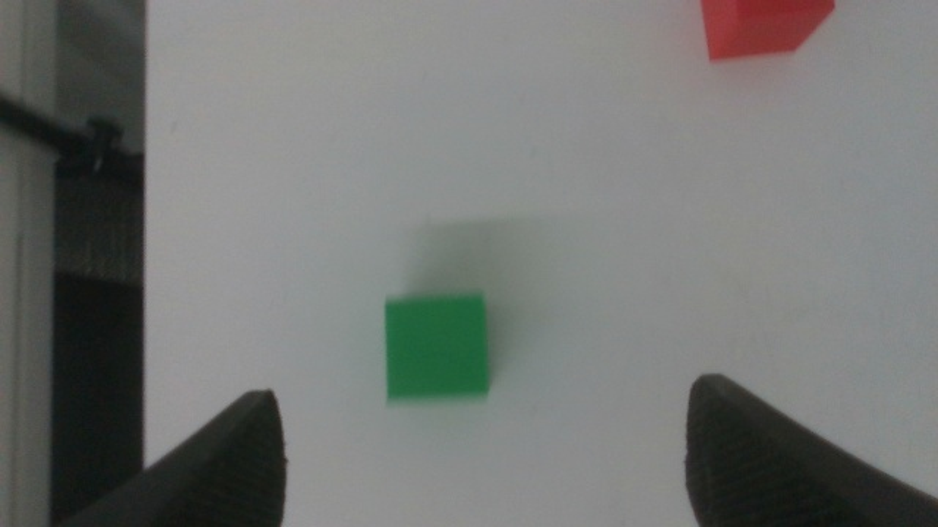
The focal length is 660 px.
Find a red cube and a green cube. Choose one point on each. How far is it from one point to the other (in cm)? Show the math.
Red cube: at (762, 25), depth ≈ 34.8 cm
Green cube: at (436, 347), depth ≈ 32.2 cm
Difference in the image plane ≈ 23.7 cm
Depth difference = 34.8 - 32.2 = 2.6 cm
Straight-line distance = sqrt(difference in the image plane^2 + depth difference^2) = sqrt(23.7^2 + 2.6^2) = 23.8 cm
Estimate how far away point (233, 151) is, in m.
0.400
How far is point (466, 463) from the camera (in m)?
0.364
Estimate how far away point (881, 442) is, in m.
0.343
